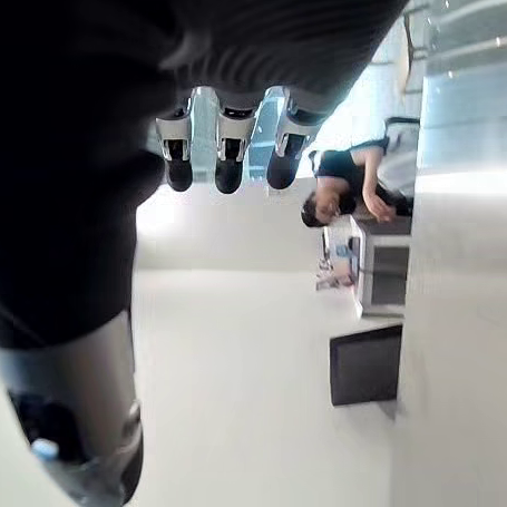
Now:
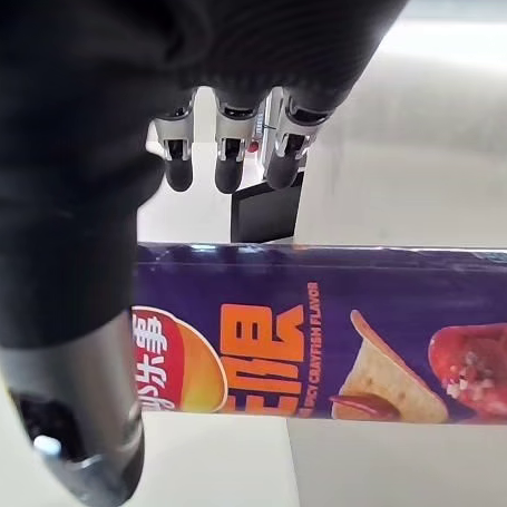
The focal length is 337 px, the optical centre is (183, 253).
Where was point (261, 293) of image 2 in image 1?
out of view
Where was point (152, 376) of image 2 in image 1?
out of view
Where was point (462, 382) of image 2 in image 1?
out of view
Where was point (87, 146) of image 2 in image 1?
on the gripper
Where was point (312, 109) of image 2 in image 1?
on the gripper
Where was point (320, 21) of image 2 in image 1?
on the gripper
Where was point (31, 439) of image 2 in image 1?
on the gripper
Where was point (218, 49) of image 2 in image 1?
on the gripper
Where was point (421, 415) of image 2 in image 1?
out of view
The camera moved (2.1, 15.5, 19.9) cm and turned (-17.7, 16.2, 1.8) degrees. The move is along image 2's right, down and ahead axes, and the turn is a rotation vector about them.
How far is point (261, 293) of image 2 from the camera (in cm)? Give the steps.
Match in image 1: out of view, so can't triangulate
Depth by eye ≈ 9.6 cm
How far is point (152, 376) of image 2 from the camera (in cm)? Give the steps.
Match in image 1: out of view, so can't triangulate
Depth by eye ≈ 10.2 cm
